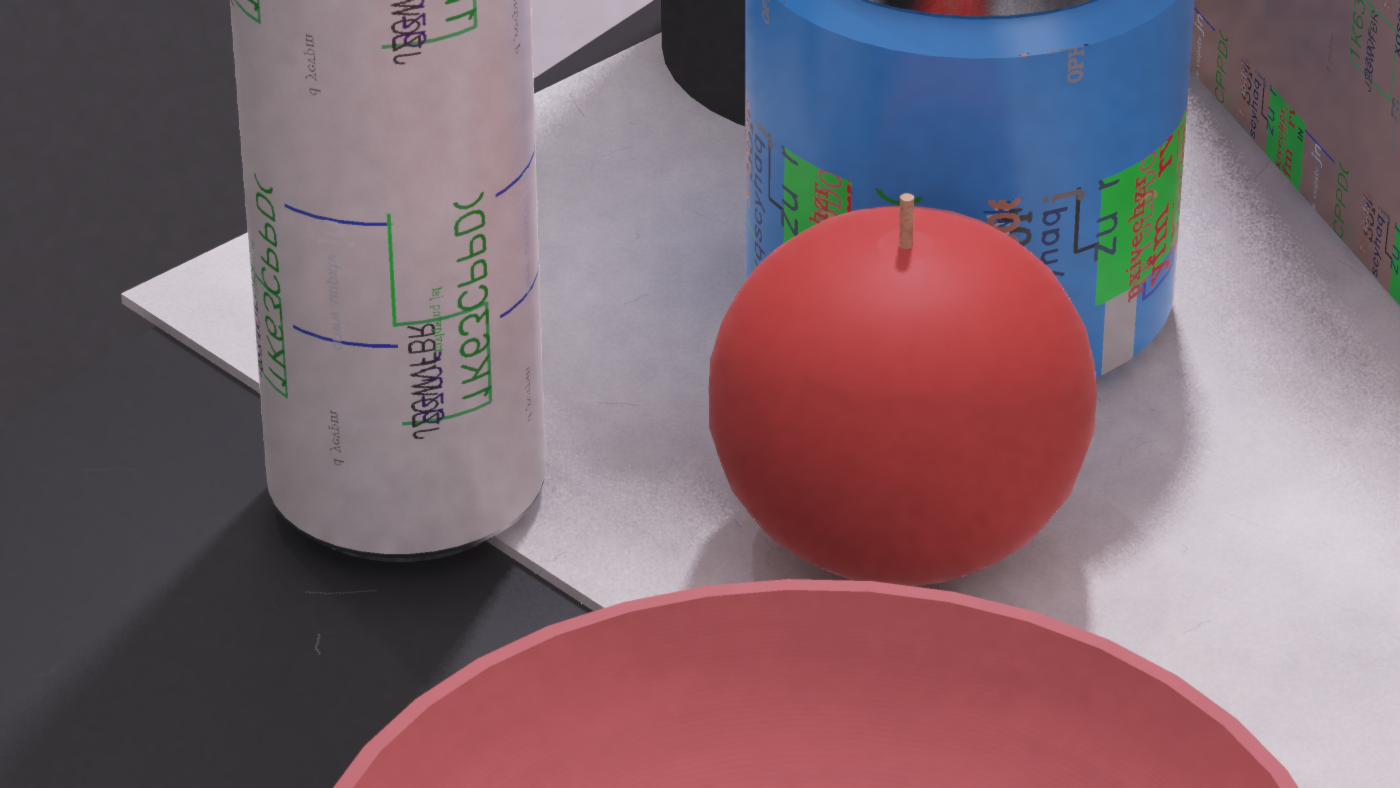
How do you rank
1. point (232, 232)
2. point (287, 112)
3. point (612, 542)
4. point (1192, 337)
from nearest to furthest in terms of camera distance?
point (287, 112)
point (612, 542)
point (1192, 337)
point (232, 232)

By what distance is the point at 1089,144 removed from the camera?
814mm

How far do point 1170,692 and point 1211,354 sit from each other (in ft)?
0.51

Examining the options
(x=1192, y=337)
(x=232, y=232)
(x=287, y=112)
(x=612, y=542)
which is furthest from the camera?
(x=232, y=232)

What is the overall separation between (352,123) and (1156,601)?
0.17 metres

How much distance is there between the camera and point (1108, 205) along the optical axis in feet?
2.71

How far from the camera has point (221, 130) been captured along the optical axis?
4.794 feet

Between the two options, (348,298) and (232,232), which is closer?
(348,298)

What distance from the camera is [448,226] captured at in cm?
76.5

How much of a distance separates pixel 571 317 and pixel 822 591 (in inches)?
5.91

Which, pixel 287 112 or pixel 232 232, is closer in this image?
pixel 287 112

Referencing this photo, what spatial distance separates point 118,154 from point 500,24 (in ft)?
2.26

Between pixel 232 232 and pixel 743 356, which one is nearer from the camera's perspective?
pixel 743 356

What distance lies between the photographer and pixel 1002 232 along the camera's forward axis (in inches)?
31.16

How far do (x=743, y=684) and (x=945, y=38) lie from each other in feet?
0.44

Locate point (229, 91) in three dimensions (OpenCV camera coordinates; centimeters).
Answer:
(-15.9, -10.2, 145.7)

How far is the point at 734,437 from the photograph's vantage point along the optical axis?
78.0cm

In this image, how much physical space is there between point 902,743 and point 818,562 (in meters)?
0.06

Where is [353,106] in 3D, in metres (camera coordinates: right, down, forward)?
(-0.060, -0.050, 0.748)

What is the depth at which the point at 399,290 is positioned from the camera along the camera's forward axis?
0.77m

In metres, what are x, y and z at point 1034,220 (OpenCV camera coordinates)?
(0.063, -0.033, 0.819)

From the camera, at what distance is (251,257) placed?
2.586 feet

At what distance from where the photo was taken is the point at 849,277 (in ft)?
2.53
